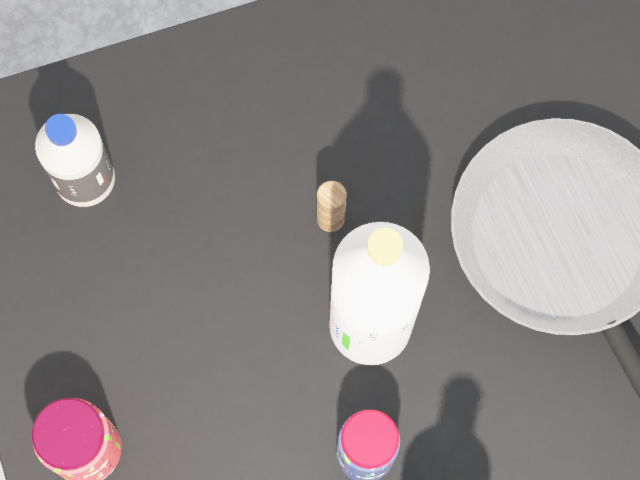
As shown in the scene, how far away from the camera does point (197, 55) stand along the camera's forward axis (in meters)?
1.554

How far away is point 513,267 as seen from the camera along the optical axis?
1.483m

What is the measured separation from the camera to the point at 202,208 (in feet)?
4.933

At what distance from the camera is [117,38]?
235.9cm

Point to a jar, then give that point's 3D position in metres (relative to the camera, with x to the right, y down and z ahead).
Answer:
(367, 445), at (0.046, 0.197, 1.314)

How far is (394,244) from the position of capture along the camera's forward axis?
1170mm

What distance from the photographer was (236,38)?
5.119 ft

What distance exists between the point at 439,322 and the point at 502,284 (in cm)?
8.0

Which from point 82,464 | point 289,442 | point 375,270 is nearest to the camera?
point 375,270

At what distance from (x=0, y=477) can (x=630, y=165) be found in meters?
1.159

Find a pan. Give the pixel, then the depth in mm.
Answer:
[555,230], 1495 mm

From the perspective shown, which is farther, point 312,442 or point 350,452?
point 312,442

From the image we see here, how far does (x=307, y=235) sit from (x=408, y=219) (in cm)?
11.2

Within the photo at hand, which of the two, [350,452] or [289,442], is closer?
[350,452]

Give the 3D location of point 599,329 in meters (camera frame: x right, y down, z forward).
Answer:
(0.290, 0.093, 1.422)

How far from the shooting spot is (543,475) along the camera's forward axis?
4.674ft

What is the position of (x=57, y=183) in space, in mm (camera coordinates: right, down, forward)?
(-275, -59, 1440)

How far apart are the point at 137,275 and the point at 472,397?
1.252ft

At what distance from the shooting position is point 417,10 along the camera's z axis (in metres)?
1.571
